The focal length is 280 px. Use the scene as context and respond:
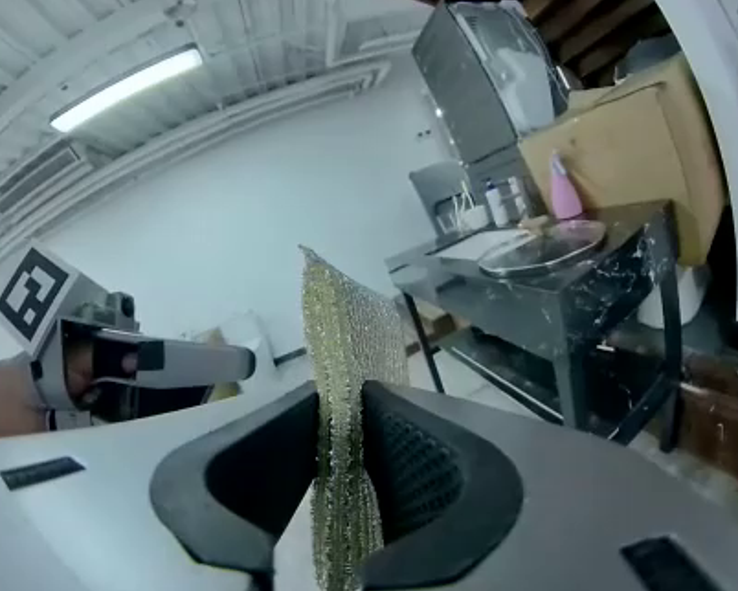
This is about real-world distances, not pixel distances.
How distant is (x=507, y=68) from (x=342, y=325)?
159.9cm

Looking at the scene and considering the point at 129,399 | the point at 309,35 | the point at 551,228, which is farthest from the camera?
the point at 309,35

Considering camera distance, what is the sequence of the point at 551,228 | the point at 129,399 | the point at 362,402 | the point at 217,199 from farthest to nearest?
the point at 217,199, the point at 551,228, the point at 129,399, the point at 362,402

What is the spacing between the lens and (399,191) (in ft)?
9.44

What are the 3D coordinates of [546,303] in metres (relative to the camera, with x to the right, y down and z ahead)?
(0.296, 0.022, 0.431)

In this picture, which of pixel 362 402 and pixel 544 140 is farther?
pixel 544 140

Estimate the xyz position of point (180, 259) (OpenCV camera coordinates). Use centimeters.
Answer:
(-195.8, -31.5, 252.5)

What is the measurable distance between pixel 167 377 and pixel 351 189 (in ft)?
9.43

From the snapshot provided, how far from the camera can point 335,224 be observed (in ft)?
9.18

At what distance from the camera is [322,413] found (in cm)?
10.3

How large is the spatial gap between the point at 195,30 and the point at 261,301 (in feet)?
8.04

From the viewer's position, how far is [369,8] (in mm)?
1458

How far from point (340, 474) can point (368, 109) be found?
131.16 inches

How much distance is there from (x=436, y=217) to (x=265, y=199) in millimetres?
1790

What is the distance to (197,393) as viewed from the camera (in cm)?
16.4

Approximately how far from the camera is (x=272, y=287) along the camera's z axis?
2773 mm

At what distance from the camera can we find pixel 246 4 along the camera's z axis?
1.21 metres

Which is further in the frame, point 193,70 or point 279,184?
point 279,184

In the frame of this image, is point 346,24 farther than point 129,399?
Yes

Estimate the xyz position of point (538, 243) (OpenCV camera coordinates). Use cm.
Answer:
(42.8, -11.8, 63.6)

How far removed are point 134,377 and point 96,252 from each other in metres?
3.64

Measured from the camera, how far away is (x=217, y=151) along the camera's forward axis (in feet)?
7.91

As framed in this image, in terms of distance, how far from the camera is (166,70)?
116.5 cm
